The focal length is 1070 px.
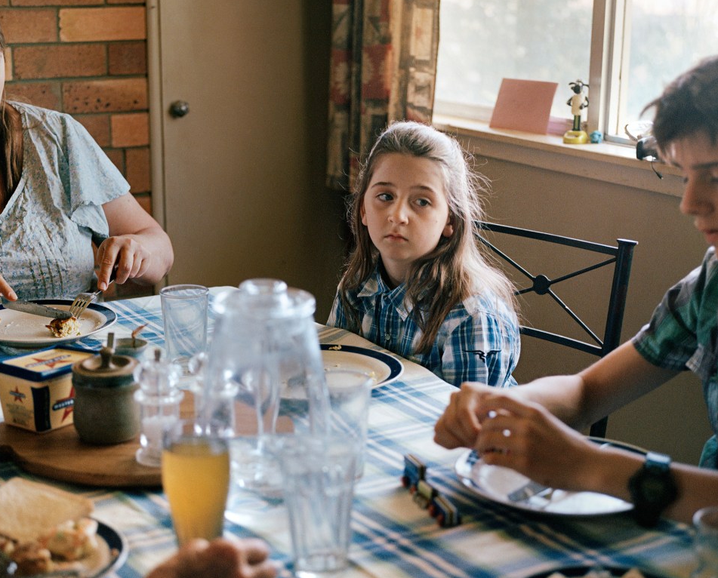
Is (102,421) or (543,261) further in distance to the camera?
(543,261)

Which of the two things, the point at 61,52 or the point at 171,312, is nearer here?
the point at 171,312

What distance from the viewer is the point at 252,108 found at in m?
3.69

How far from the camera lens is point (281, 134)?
12.4 feet

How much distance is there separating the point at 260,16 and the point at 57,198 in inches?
54.7

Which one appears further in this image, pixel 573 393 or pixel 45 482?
pixel 573 393

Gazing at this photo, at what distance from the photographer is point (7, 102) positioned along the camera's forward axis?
2.63 meters

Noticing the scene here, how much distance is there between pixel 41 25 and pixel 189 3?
49cm

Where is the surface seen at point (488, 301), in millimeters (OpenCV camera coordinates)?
(252, 25, 2102)

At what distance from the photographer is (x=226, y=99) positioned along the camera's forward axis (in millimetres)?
3639

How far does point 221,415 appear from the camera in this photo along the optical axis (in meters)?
1.26

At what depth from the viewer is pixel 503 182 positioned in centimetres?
326

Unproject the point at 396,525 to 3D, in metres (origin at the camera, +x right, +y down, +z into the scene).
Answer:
(0.04, 0.28, 1.25)

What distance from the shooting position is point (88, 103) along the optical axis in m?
3.37

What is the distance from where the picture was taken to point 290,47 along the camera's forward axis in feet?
12.2

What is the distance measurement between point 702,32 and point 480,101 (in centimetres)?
89

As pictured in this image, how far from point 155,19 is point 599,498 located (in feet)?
8.41

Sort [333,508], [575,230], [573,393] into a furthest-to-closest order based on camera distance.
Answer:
[575,230] → [573,393] → [333,508]

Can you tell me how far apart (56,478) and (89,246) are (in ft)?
4.11

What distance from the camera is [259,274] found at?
3.86m

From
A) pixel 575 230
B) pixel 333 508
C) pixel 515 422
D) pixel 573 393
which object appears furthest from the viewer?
pixel 575 230

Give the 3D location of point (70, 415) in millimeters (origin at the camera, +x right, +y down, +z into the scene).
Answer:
(-412, 181, 1516)

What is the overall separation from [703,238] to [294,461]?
1773mm
